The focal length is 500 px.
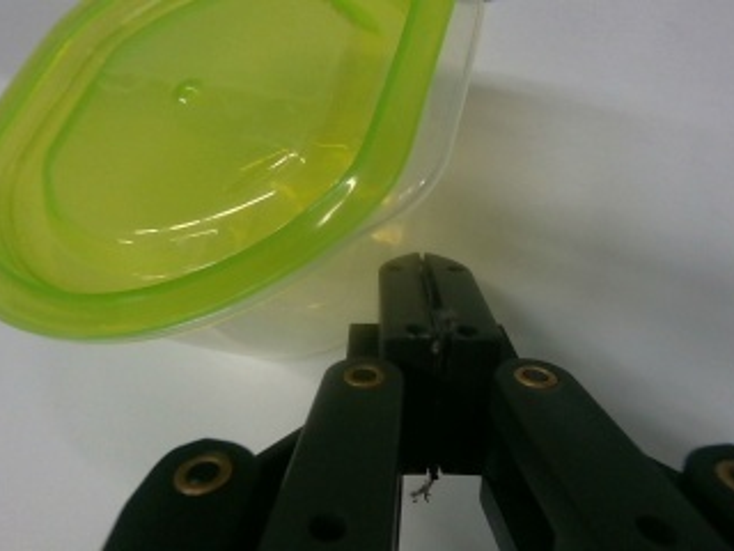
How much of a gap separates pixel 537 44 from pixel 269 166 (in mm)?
93

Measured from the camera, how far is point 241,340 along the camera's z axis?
0.128m

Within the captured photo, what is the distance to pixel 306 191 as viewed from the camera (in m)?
0.144

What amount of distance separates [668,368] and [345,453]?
0.268 feet

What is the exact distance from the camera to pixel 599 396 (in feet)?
0.349

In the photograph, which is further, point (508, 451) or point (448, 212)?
point (448, 212)

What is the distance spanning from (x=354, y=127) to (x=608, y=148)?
7.3 cm

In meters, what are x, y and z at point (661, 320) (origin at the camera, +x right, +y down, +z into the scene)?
(0.065, 0.010, 0.109)

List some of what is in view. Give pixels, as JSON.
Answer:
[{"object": "tub", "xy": [196, 161]}]

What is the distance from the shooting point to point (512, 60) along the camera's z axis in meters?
0.157

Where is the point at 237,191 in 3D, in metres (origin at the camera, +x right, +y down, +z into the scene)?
(-0.040, -0.026, 0.156)

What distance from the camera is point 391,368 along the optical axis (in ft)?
0.243

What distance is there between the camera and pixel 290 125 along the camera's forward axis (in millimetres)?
164

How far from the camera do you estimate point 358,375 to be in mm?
74

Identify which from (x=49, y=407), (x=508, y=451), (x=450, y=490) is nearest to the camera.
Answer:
(x=508, y=451)

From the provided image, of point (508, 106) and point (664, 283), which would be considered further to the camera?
point (508, 106)

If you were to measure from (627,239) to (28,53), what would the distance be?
0.292 metres

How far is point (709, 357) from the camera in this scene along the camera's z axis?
0.103m
